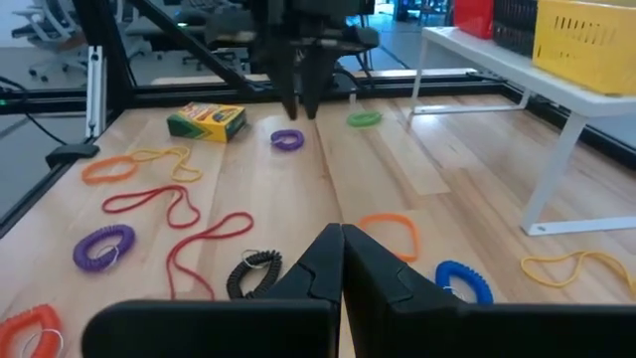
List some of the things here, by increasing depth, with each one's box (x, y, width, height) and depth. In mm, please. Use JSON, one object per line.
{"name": "yellow plastic basket", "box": [533, 0, 103, 95], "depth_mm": 248}
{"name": "blue spiral wristband", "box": [435, 261, 59, 43], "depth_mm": 269}
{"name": "purple spiral wristband", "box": [73, 225, 62, 47], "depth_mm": 278}
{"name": "black spiral wristband", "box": [227, 251, 55, 48], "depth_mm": 278}
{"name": "yellow string", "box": [521, 251, 115, 46], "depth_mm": 283}
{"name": "red string", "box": [166, 212, 87, 88], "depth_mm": 315}
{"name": "orange rubber band", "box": [358, 213, 62, 50], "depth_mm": 325}
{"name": "black plastic basket", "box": [493, 22, 42, 36], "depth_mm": 352}
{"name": "red string", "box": [101, 185, 100, 44], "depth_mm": 367}
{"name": "orange rubber band", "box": [81, 155, 58, 30], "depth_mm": 395}
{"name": "yellow string", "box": [129, 146, 74, 37], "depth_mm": 445}
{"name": "green spiral wristband", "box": [347, 111, 35, 16], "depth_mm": 533}

